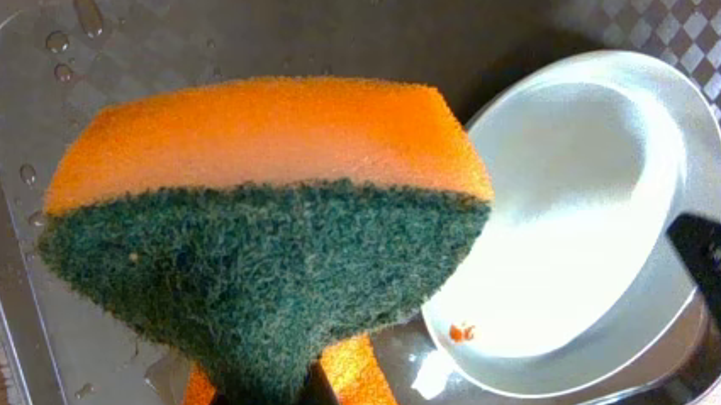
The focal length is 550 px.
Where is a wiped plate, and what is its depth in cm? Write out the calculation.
Location: (596, 138)
Endpoints: (539, 395), (626, 52)
Size in the image = √((626 − 539)² + (395 − 52)²) = 354 px
True size ≈ 19.6 cm
Depth = focal length × true size / size in the image = 550 × 19.6 / 354 = 30.5 cm
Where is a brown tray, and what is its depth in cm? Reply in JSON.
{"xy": [441, 2], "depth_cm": 25.3}
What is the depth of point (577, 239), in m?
0.310
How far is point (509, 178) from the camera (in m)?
0.288
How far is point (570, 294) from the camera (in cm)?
31.8
